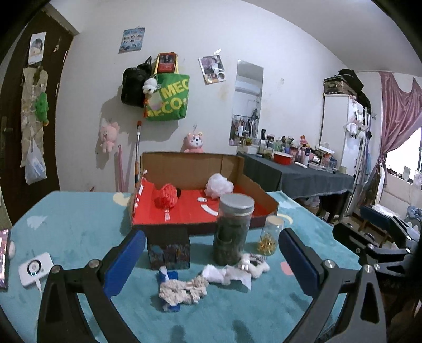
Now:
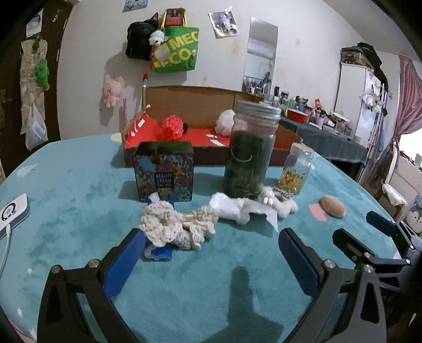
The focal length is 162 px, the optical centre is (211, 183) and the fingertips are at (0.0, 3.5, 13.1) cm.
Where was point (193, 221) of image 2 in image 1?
[192, 287]
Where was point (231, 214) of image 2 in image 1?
[217, 279]
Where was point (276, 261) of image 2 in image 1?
[248, 308]
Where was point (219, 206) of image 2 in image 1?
[209, 275]
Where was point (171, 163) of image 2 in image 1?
[174, 249]
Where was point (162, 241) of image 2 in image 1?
[175, 302]
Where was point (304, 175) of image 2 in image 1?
[276, 241]
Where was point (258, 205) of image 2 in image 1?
[236, 273]
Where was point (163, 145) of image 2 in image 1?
[166, 231]
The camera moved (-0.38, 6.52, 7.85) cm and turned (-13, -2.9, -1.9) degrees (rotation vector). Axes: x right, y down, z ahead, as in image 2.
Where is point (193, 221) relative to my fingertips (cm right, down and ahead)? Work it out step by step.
Same point in image 1: (192, 287)
Lens distortion: too large to triangulate
Depth ~ 14.7 cm
Right of the camera = (x - centre x) * depth / focal length = (193 - 211) * 14.7 / 162 = -1.6 cm
Down from the camera = (y - centre y) * depth / focal length = (221 - 183) * 14.7 / 162 = 3.4 cm
From the fingertips = (right, down, depth) - fingertips = (-1.6, 3.4, 14.7) - (0.0, 3.5, 13.1) = (-1.6, -0.1, 1.6) cm
Between the fingers? no
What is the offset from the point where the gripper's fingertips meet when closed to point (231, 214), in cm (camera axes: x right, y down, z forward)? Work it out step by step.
Same point in image 1: (217, 279)
Lens distortion: too large to triangulate
Depth ~ 16.9 cm
Right of the camera = (x - centre x) * depth / focal length = (231 - 211) * 16.9 / 162 = 2.1 cm
Down from the camera = (y - centre y) * depth / focal length = (214 - 183) * 16.9 / 162 = 3.2 cm
From the fingertips = (right, down, depth) - fingertips = (2.1, 3.2, 16.9) - (0.0, 3.5, 13.1) = (2.1, -0.3, 3.8) cm
Between the fingers? no
